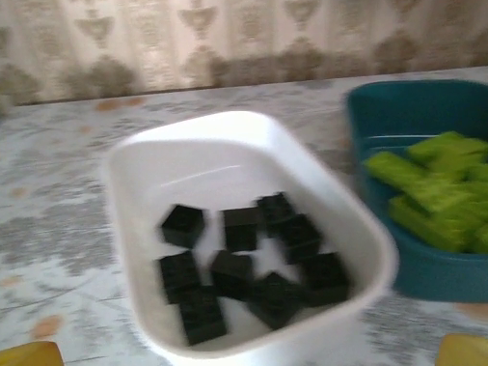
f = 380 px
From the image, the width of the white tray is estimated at 16 centimeters.
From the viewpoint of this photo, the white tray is 39 centimeters away.
